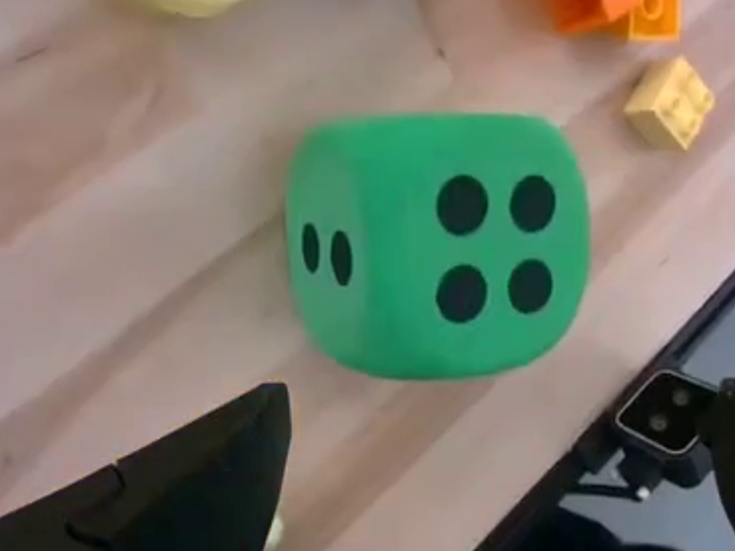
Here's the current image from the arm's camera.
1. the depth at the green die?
18.1 cm
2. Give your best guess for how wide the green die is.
10.1 cm
